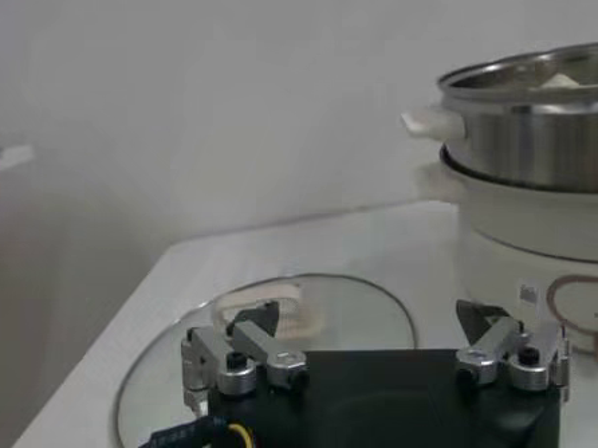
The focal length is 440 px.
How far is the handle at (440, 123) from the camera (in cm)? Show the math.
Actual span ≈ 5.3 cm
Endpoints: (402, 123), (463, 123)
Span in the image = 463 - 402 = 61 px
Depth = focal length · actual span / span in the image = 440 · 5.3 / 61 = 38.2 cm
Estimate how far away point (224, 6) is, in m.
0.62
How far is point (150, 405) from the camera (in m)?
0.38
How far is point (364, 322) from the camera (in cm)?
44.7
